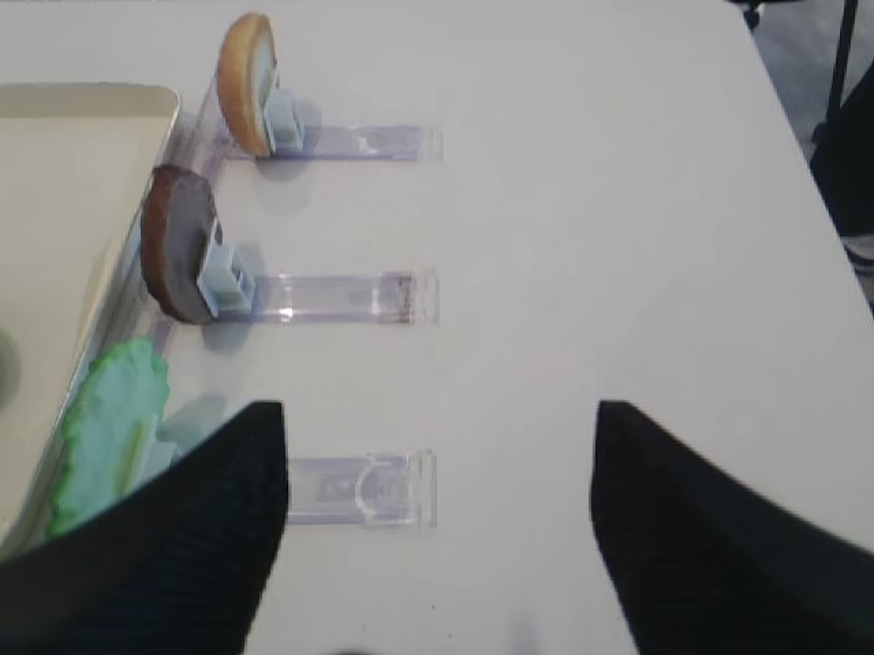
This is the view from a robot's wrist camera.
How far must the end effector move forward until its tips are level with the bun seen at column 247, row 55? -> About 35.9 cm
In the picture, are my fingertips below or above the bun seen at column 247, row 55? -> Below
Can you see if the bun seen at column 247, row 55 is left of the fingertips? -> Yes
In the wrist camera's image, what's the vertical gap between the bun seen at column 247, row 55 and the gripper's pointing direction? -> 5.9 cm up
